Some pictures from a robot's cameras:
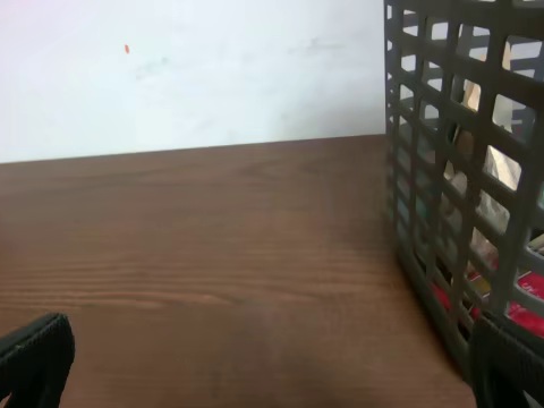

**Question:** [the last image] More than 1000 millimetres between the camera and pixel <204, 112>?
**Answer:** no

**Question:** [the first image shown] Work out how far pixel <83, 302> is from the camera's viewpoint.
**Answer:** 332 millimetres

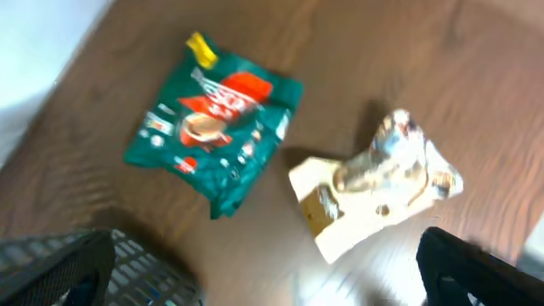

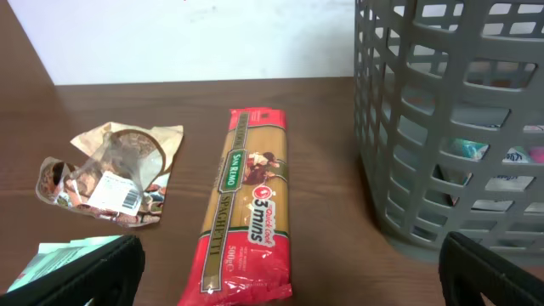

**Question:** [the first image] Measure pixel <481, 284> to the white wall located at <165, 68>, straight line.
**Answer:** 505 millimetres

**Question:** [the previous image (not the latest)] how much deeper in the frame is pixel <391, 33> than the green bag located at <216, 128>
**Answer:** 69 millimetres

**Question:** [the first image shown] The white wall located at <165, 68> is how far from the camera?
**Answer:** 551 millimetres

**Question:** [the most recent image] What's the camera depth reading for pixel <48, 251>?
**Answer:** 254 millimetres

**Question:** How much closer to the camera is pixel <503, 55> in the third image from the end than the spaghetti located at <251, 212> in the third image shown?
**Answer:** 122 millimetres

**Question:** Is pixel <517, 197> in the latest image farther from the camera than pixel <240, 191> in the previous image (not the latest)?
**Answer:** no

